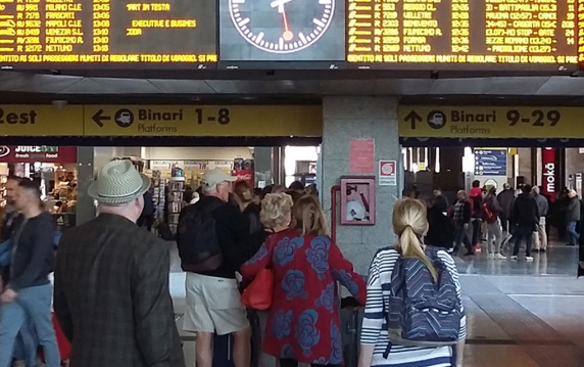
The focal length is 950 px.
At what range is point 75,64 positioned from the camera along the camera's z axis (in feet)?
26.2

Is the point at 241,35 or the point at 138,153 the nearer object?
the point at 241,35

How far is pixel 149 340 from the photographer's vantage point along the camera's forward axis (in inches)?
140

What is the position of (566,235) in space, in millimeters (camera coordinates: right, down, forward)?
(7343, 1396, 25277)

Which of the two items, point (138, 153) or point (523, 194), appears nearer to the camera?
point (523, 194)

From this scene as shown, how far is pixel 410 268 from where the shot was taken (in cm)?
421

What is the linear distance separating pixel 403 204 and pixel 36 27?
4.68m

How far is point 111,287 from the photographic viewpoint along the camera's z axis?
3.63 metres

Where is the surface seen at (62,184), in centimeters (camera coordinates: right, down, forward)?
(-599, 2, 2496)

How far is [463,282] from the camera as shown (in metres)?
16.0

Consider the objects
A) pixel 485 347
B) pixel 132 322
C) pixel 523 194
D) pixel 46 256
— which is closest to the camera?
pixel 132 322

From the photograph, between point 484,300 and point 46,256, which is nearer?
point 46,256

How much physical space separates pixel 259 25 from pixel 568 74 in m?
2.66

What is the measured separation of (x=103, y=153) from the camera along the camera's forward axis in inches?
1003

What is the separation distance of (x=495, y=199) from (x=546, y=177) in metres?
12.6

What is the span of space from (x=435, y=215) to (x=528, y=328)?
220 centimetres

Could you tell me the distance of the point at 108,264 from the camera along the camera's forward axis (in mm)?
3626

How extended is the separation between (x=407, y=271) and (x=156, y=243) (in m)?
1.18

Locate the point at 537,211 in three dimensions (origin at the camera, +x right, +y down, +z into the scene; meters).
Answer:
(5.27, 0.59, 20.25)

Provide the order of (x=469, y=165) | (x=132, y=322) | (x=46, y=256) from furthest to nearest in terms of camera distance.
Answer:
(x=469, y=165) → (x=46, y=256) → (x=132, y=322)

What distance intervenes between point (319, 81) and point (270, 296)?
12.0 ft

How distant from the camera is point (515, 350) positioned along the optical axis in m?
9.71

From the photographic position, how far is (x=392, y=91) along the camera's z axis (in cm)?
1005
